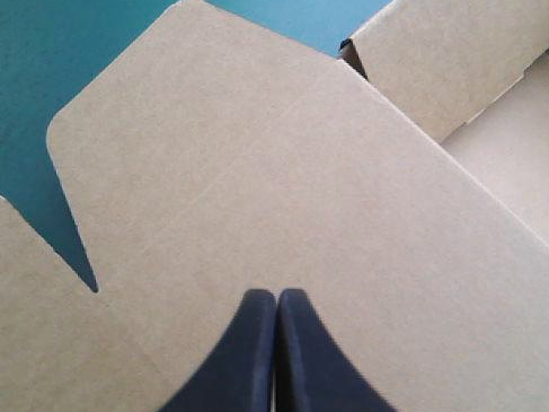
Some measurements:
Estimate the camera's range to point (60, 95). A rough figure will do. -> Point (60, 95) lies at roughly 40cm from the camera.
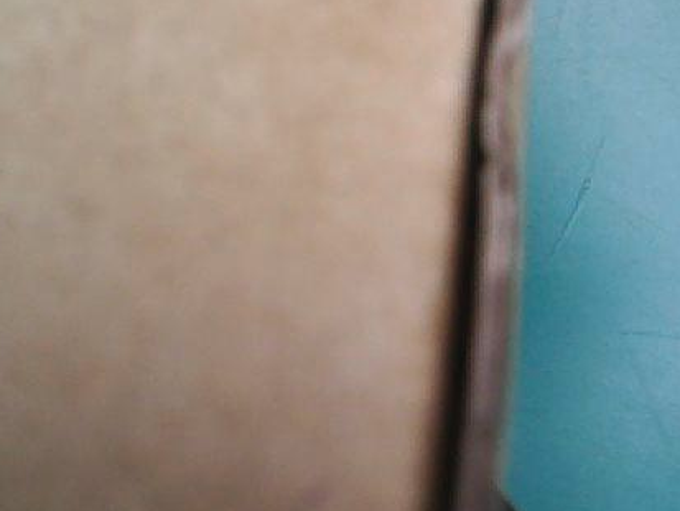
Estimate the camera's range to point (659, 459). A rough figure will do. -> Point (659, 459) lies at roughly 24cm from the camera.
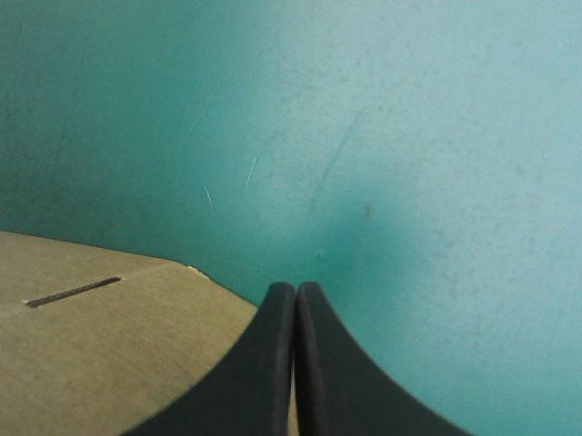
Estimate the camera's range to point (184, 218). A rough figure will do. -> Point (184, 218) lies at roughly 27cm from the camera.
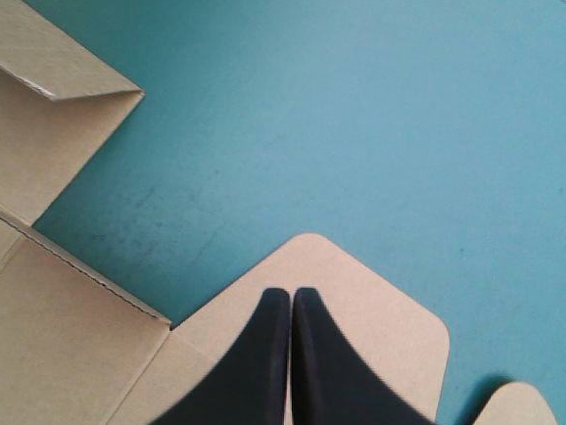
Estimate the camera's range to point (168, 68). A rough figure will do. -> Point (168, 68) lies at roughly 31cm from the camera.
